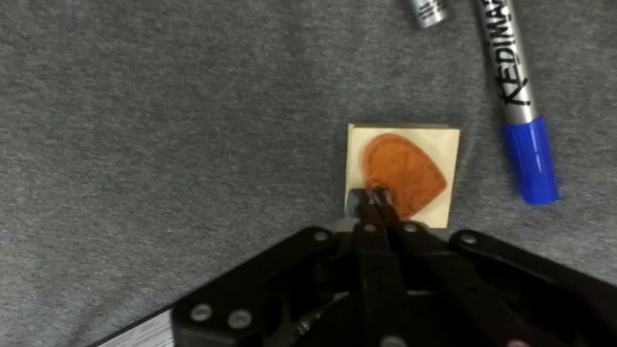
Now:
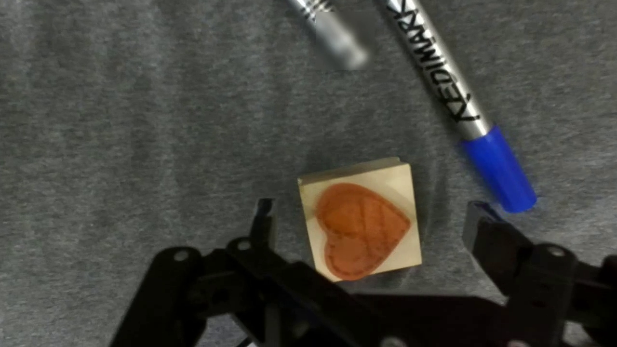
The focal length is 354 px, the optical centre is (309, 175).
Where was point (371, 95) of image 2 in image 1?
[435, 60]
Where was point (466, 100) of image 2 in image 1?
[522, 84]
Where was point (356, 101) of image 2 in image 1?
[420, 63]
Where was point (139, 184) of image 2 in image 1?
[201, 88]
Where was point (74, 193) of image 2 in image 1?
[140, 81]
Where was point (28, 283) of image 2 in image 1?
[75, 156]
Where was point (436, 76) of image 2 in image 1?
[501, 54]
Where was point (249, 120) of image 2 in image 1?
[317, 54]
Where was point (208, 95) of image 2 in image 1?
[288, 20]
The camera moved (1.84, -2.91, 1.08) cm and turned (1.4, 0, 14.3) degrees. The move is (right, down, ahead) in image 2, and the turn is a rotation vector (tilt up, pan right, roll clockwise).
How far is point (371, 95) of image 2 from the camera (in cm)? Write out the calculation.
Same point in image 1: (435, 60)
Lens distortion: small
Without the rotation = (435, 60) rotated by (-1.4, 0, -14.3) degrees = (403, 42)
Disparity in y = 42 - 95 = -53 px
Pixels from centre = 42 - 175 = -133 px
Depth = (focal length * move down - pixels from centre * move ahead) / disparity = (354 * (-2.91) - (-133) * 1.08) / (-53) = (-1030.14 - (-143.64)) / (-53) = -886.5 / (-53) = 16.7 cm
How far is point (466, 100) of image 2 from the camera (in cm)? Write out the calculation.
Same point in image 1: (522, 84)
Lens distortion: small
Without the rotation = (522, 84) rotated by (-1.4, 0, -14.3) degrees = (493, 44)
Disparity in y = 44 - 100 = -56 px
Pixels from centre = 44 - 175 = -131 px
Depth = (focal length * move down - pixels from centre * move ahead) / disparity = (354 * (-2.91) - (-131) * 1.08) / (-56) = (-1030.14 - (-141.48)) / (-56) = -888.66 / (-56) = 15.9 cm
